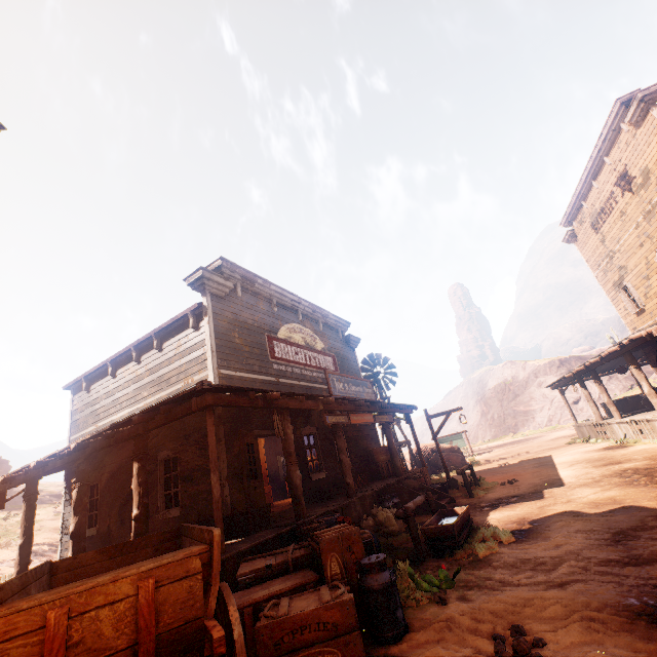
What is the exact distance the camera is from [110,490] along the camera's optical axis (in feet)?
33.8

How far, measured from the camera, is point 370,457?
14375 millimetres

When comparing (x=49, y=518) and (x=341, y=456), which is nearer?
(x=341, y=456)

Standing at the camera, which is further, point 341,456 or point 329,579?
point 341,456

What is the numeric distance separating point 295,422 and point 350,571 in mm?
7123

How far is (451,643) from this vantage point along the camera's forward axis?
11.2ft

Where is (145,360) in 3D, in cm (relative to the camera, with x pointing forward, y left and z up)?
(1094, 610, -108)

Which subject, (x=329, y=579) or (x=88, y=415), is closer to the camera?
(x=329, y=579)

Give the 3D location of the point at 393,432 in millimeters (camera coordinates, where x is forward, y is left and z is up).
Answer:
(21875, -4341, -6938)

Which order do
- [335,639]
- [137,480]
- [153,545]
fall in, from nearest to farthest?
1. [335,639]
2. [153,545]
3. [137,480]

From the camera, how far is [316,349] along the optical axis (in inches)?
575

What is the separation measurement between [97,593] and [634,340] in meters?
15.4

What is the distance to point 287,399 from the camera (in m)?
7.98

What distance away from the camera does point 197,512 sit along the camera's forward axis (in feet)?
26.9

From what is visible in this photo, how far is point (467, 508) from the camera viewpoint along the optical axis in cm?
702

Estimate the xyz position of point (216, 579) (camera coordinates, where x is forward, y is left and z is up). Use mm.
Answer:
(2766, 946, -2113)

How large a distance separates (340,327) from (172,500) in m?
11.0

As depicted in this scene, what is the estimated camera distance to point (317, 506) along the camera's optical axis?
29.5ft

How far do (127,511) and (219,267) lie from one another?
25.7 feet

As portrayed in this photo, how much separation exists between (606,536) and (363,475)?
27.6 ft

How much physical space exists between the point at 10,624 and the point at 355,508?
8194 millimetres

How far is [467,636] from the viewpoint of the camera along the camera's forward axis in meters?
3.41

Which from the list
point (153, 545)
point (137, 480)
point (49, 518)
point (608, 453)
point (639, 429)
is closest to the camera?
point (153, 545)
